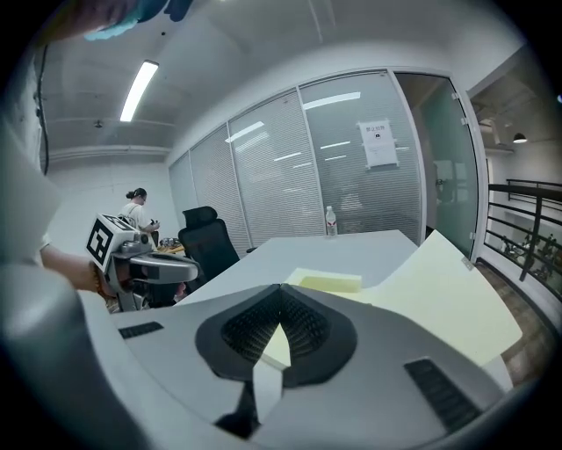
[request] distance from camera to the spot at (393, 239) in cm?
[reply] 64.3 centimetres.
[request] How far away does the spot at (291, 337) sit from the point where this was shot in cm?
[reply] I'd estimate 8.5 centimetres.
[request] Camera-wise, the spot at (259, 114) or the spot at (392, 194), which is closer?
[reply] The spot at (392, 194) is closer.
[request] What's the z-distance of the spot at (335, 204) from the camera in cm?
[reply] 134.2 centimetres from the camera.
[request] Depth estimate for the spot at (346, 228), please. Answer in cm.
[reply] About 135.3 centimetres.
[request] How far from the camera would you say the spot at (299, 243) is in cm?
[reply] That's 90.4 centimetres.
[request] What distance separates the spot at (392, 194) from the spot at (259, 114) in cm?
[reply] About 179.9 centimetres.
